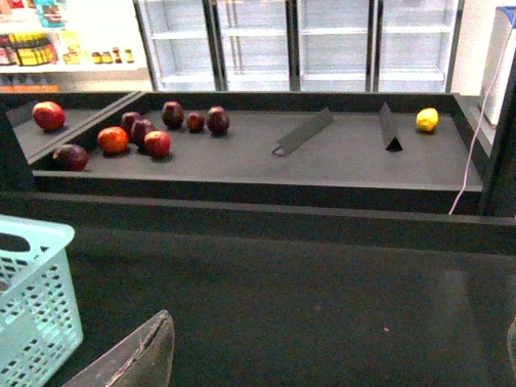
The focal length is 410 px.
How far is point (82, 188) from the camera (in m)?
0.977
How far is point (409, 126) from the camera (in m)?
1.384
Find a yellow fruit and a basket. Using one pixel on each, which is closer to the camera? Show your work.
Yellow fruit: pixel (427, 119), depth ≈ 131.0 cm
Basket: pixel (26, 295), depth ≈ 47.0 cm
Depths: 47.0 < 131.0
Closer to the camera: basket
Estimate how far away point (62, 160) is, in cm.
108.9
